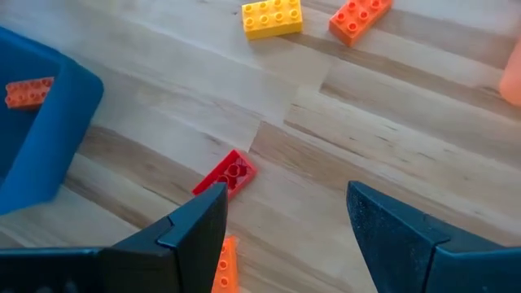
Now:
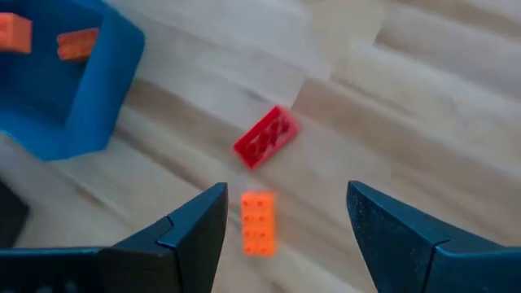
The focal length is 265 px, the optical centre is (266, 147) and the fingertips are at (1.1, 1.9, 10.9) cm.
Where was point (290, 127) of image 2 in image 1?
[248, 170]
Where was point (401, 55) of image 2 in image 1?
[344, 101]
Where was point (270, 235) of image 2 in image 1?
[232, 281]
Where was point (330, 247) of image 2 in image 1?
[293, 290]
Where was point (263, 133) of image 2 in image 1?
[222, 176]
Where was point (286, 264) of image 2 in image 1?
out of view
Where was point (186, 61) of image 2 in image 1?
[145, 109]
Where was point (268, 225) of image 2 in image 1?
[230, 270]
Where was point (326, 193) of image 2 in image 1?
[287, 234]
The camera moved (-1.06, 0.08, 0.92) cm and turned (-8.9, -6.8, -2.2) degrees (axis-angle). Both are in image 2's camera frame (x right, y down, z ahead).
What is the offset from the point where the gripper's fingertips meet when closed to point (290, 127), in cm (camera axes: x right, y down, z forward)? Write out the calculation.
Same point in image 1: (248, 170)
Lens distortion: small, but there's too little parallax to triangulate reliably
Estimated depth ≈ 26.5 cm
Right of the camera = (x - centre x) * depth / focal length = (290 - 266) * 26.5 / 265 = 2.4 cm
Down from the camera = (y - centre y) * depth / focal length = (127 - 147) * 26.5 / 265 = -2.0 cm
Offset = (right, down, depth) - fingertips = (2.4, -2.0, 26.5) - (1.1, 1.9, 10.9) = (1.3, -3.9, 15.6) cm
Between the fingers? no
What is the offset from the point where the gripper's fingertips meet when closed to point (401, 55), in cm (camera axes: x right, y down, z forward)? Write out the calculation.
Same point in image 1: (344, 101)
Lens distortion: small
Corrected for the turn = (344, 101) rotated by (8.9, 6.8, 2.2) degrees = (386, 58)
Disparity in x = 386 - 401 = -15 px
Pixels from centre = 386 - 266 = 120 px
Depth = (focal length * move right - pixels from centre * move ahead) / disparity = (265 * (-1.06) - 120 * 0.92) / (-15) = (-280.9 - 110.4) / (-15) = -391.3 / (-15) = 26.1 cm
Right of the camera ≈ 13.5 cm
Down from the camera ≈ -9.1 cm
Offset = (right, down, depth) - fingertips = (13.5, -9.1, 26.1) - (1.1, 1.9, 10.9) = (12.4, -11.0, 15.2) cm
Between the fingers? no
